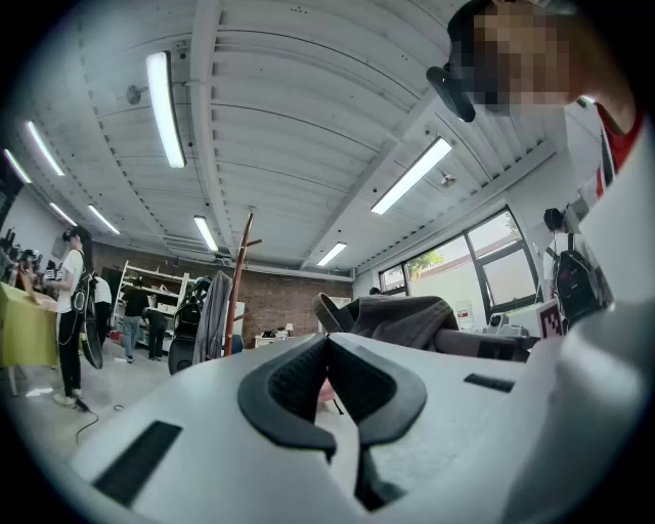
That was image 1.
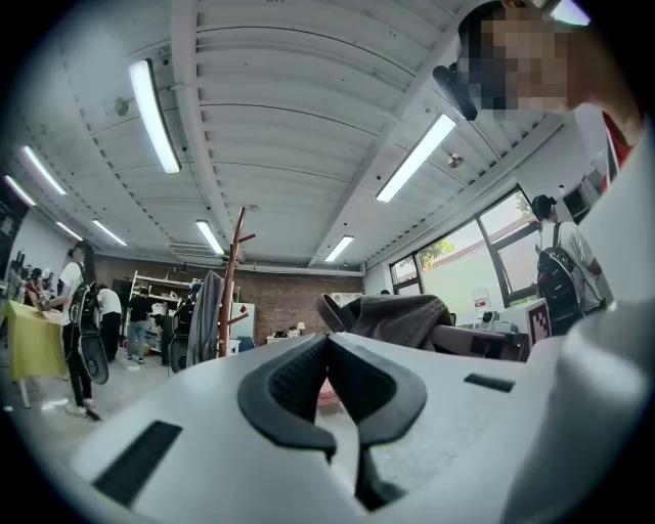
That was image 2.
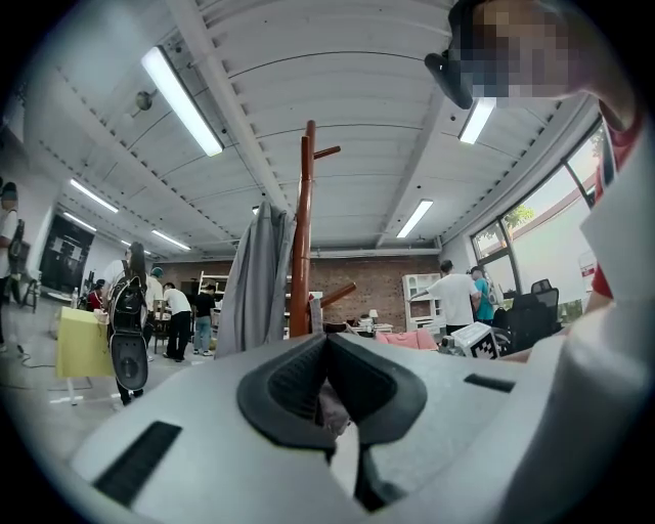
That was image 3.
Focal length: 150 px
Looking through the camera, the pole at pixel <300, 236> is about 0.30 meters away.
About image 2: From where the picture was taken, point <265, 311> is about 3.75 meters away.
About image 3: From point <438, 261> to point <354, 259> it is 2.39 meters.
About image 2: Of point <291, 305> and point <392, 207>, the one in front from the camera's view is point <392, 207>.
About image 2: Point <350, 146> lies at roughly 1.47 meters from the camera.
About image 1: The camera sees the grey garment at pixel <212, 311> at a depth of 0.57 meters.
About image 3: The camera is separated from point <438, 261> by 3.76 meters.
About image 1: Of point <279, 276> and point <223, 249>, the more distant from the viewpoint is point <279, 276>.
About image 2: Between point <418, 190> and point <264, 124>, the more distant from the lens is point <418, 190>.
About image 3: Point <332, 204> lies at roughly 2.54 meters from the camera.
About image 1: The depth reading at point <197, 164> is 1.45 meters.
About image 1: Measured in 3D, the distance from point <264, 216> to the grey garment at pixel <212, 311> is 2.28 meters.
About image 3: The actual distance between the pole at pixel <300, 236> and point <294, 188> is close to 2.20 meters.
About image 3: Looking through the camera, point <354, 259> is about 3.98 meters away.
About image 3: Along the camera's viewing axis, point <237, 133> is 1.15 meters out.
